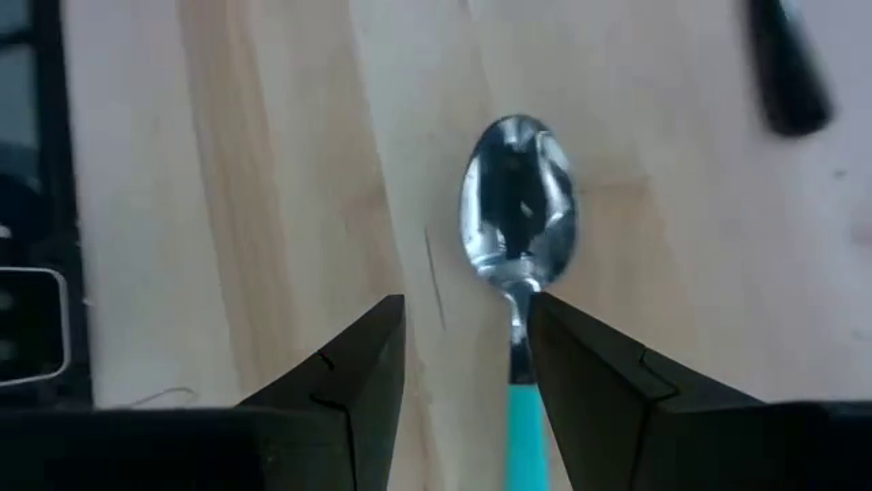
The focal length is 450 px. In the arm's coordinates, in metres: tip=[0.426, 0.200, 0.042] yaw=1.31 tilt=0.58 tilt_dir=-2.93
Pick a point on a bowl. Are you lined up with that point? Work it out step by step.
Bowl: pixel (518, 205)
Going straight down, the gripper lands at: (501, 316)
Error right in the picture ≈ 0.008 m
Error up in the picture ≈ 0.034 m
Picture right, in the arm's axes = (cos(yaw), sin(yaw)) = (cos(1.31), sin(1.31)) = (0.258, 0.966)
Picture up, in the arm's axes = (-sin(yaw), cos(yaw)) = (-0.966, 0.258)
Move = error right × picture right + error up × picture up = 0.008 × (0.258, 0.966) + 0.034 × (-0.966, 0.258) = (-0.031, 0.017) m
Goal = tip + move = (0.426, 0.200) + (-0.031, 0.017) = (0.395, 0.217) m
Length of the move = √((-0.031)² + 0.017²) = 0.035 m
Lined up (within 0.02 m)? 0.035 ≥ 0.02, so no
